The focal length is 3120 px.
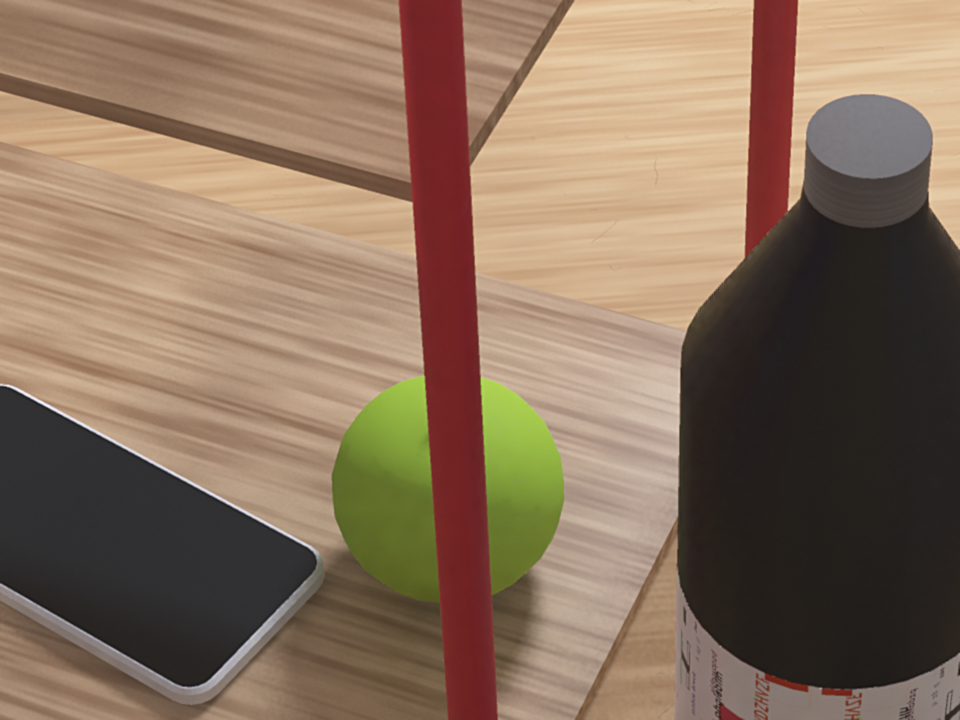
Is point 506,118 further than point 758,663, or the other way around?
point 506,118

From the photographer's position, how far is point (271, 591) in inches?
40.77

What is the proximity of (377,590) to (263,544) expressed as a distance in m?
0.042

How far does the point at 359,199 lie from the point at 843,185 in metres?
0.473

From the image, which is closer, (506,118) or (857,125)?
(857,125)

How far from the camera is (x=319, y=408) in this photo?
3.623ft

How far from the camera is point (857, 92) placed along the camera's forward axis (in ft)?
4.007

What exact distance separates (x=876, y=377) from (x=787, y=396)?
0.074 feet

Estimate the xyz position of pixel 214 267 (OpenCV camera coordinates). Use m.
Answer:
(-0.098, -0.034, 1.156)

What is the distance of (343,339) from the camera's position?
3.700ft

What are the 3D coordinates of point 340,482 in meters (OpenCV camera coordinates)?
(-0.045, 0.040, 1.013)

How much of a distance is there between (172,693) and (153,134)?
0.287 m

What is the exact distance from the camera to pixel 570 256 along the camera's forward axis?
1163 mm

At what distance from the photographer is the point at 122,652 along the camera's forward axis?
1.020 m

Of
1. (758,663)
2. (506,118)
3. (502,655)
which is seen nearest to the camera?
(758,663)

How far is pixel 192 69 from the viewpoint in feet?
2.557

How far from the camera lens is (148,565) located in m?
1.045

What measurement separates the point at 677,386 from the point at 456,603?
27.7 centimetres

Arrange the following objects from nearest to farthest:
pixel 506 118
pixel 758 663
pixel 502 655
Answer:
pixel 758 663
pixel 502 655
pixel 506 118

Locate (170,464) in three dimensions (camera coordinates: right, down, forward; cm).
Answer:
(-10.8, 3.6, 108.8)

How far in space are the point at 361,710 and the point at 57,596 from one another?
0.111 m

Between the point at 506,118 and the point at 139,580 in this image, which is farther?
the point at 506,118

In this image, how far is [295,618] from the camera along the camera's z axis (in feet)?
3.405
